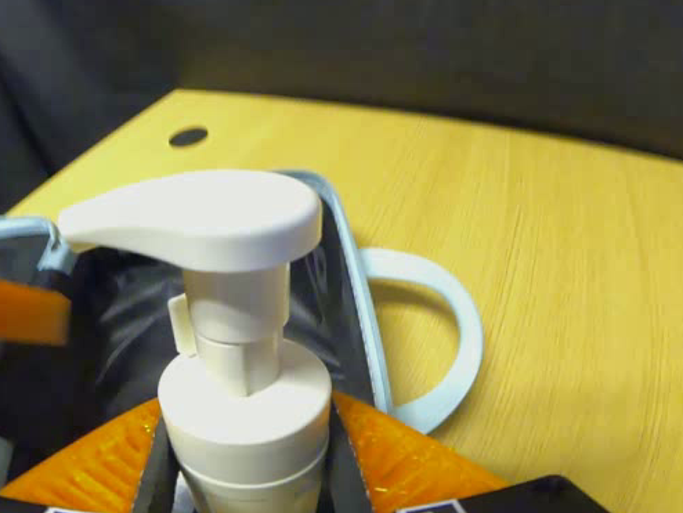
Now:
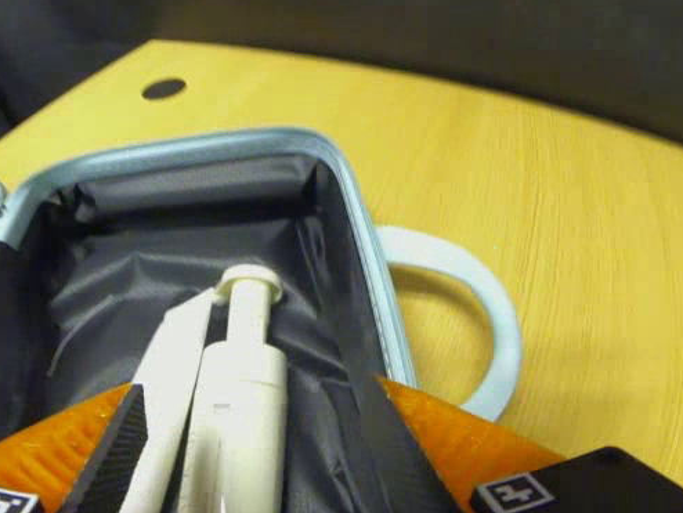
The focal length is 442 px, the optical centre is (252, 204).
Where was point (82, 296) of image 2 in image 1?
[126, 315]
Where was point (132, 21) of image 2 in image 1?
[156, 73]
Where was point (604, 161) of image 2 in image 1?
[588, 179]
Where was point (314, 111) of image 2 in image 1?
[320, 152]
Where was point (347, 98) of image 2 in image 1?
[350, 139]
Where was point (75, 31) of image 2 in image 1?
[104, 81]
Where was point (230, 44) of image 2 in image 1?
[245, 93]
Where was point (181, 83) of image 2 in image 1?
[204, 131]
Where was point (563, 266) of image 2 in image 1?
[542, 277]
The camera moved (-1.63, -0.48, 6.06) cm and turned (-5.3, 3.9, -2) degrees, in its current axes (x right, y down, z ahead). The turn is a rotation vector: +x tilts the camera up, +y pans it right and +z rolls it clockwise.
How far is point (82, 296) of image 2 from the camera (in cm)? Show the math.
Match in image 1: (126, 315)
Lens distortion: too large to triangulate
Depth ≈ 26.2 cm
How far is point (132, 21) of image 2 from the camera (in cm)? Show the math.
Match in image 1: (156, 73)
Lens distortion: too large to triangulate
Depth ≈ 58.0 cm
